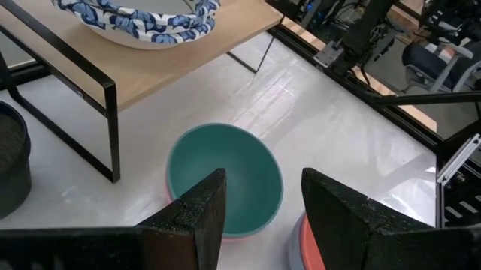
The remaining forward travel before the fingers are even with the teal round bowl near column 216, row 145 is 8.6 in.
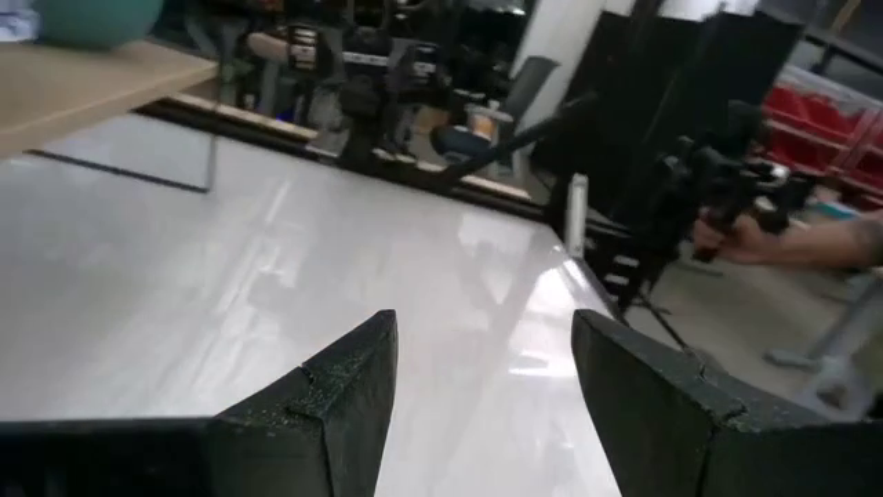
The remaining forward travel before the fingers are even with the teal round bowl near column 100, row 25 is 10.7 in.
